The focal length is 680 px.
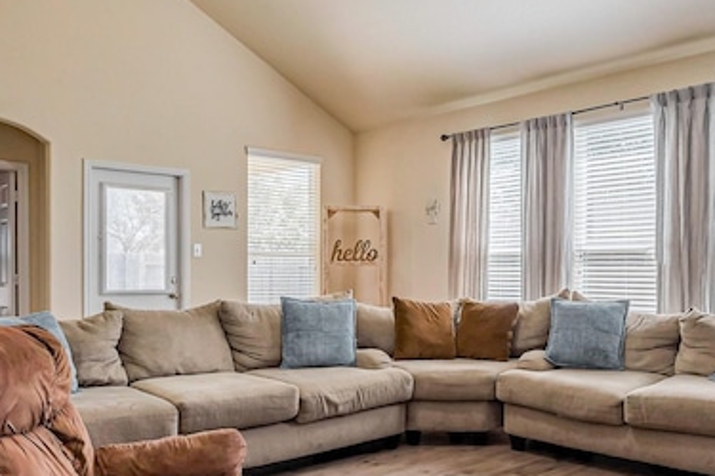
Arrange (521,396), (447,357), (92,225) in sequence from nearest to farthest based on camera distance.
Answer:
(521,396), (447,357), (92,225)

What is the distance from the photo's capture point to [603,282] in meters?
5.02

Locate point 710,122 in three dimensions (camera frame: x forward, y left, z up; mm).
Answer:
(4334, -2351, 769)

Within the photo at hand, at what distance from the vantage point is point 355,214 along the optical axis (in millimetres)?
7264

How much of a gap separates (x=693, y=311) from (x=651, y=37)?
74.5 inches

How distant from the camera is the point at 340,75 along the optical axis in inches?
252

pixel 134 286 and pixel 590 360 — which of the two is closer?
pixel 590 360

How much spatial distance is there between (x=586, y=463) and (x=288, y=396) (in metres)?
1.77

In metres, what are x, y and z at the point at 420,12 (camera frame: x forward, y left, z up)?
(5.16, -0.49, 1.71)

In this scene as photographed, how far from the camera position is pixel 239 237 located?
645cm

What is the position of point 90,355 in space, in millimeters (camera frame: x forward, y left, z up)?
(3788, 1431, -639)

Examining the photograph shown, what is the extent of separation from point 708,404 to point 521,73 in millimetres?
3160

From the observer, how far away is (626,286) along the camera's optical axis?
486 cm

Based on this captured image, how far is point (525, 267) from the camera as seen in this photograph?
5.49m

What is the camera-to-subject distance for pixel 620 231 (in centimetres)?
492

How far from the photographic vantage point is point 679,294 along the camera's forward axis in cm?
442

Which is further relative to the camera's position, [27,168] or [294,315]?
[27,168]

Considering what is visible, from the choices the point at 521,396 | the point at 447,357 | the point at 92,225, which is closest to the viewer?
the point at 521,396

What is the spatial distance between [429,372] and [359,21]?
9.50ft

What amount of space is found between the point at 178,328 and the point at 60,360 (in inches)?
78.0

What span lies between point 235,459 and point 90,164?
13.4ft

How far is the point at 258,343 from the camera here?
4.40 meters

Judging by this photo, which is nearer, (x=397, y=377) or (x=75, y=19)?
(x=397, y=377)
